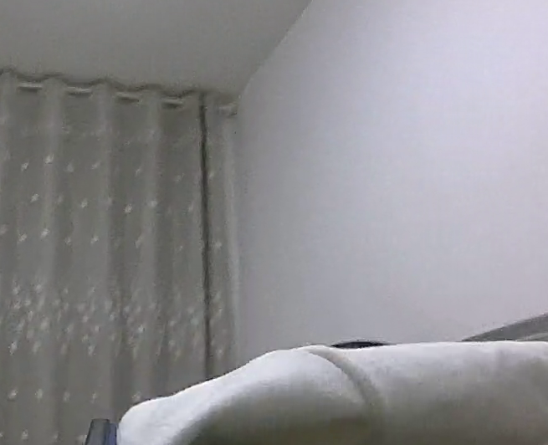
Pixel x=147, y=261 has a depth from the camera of 9.4 ft.
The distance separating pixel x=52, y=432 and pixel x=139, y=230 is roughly 3.4 ft.
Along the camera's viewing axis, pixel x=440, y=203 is 5.8 ft out.
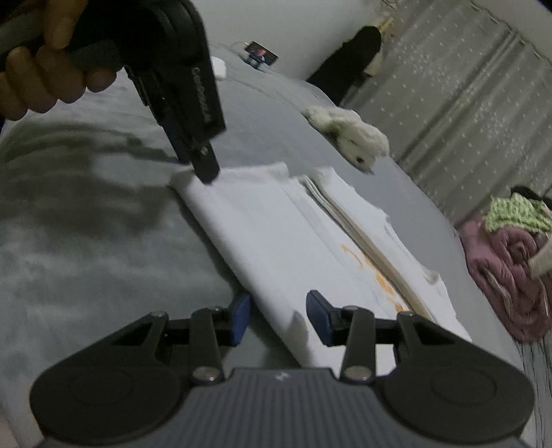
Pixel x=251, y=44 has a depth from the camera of 3.2 ft.
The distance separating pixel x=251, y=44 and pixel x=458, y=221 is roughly 7.4 ft.
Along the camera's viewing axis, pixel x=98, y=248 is 0.4 ft out.
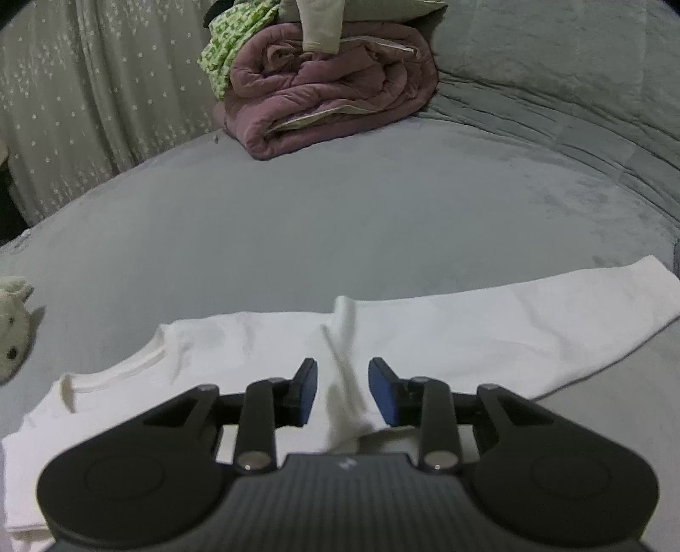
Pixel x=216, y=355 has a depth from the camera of 0.7 ft.
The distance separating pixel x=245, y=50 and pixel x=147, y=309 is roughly 1.9 ft.
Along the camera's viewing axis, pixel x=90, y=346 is 0.9 ft out.
